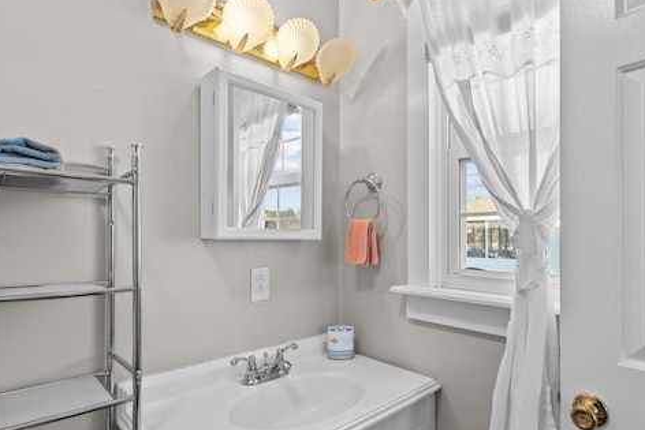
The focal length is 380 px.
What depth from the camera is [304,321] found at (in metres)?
1.65

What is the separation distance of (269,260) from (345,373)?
1.73 ft

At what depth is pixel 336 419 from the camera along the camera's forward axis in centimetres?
105

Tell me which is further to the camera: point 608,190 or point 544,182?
point 544,182

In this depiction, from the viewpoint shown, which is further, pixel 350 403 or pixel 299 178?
pixel 299 178

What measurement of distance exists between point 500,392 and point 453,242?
1.91ft

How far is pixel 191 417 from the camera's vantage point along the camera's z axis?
1124mm

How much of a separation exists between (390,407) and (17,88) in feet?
4.40

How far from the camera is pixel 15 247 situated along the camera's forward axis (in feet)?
3.55

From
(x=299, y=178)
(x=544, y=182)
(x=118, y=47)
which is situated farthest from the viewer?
(x=299, y=178)

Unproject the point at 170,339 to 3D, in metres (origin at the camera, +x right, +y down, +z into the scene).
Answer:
(-0.49, 0.41, 1.31)

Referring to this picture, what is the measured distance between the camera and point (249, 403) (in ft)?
4.20

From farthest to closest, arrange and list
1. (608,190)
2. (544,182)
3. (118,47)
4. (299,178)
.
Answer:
1. (299,178)
2. (118,47)
3. (544,182)
4. (608,190)

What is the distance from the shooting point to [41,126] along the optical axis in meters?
1.14

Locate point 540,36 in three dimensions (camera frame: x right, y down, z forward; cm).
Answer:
(61, -50, 103)

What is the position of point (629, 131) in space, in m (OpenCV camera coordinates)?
(0.60, -0.16, 0.70)

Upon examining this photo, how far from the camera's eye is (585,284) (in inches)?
29.2

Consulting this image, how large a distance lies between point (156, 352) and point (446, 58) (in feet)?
4.40

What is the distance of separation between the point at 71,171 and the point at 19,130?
146mm

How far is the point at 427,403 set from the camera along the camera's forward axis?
1306mm

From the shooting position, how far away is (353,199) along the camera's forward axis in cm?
174

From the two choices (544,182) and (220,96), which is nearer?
(544,182)

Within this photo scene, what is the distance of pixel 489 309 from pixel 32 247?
1319 millimetres
